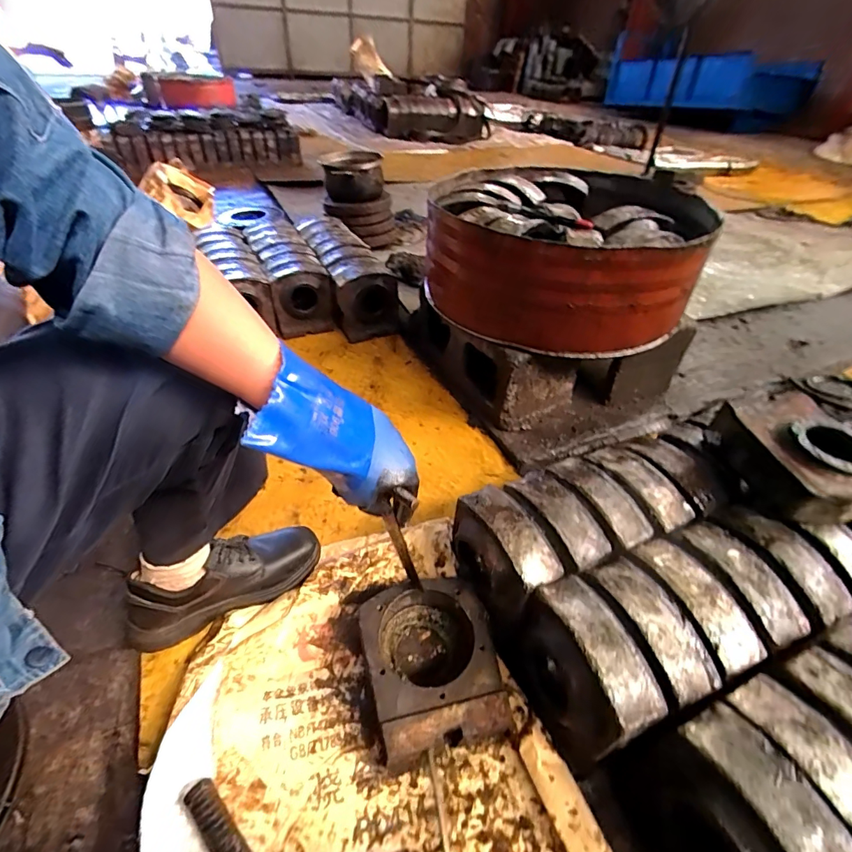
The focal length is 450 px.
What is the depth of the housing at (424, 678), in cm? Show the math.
Edge pixels: (404, 581), (438, 748)
True size ~ 21.9 cm
Apparent size = sqrt((438 - 404)**2 + (748 - 581)**2) = 170 px
Depth = focal length * true size / apparent size = 450 * 21.9 / 170 = 58.0 cm
